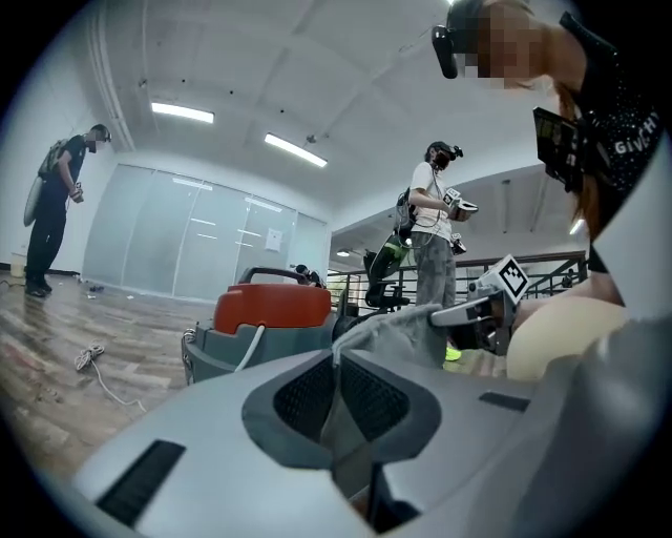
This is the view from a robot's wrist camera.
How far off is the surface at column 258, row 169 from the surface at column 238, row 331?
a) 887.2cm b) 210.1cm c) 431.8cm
c)
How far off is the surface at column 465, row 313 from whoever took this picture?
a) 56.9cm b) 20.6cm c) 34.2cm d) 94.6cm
b)
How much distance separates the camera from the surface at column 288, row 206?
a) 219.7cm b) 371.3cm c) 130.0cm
b)
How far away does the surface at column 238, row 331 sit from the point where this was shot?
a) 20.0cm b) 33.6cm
a)
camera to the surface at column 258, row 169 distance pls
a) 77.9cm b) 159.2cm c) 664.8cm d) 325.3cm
d)
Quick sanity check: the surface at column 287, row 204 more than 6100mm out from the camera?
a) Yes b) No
b)
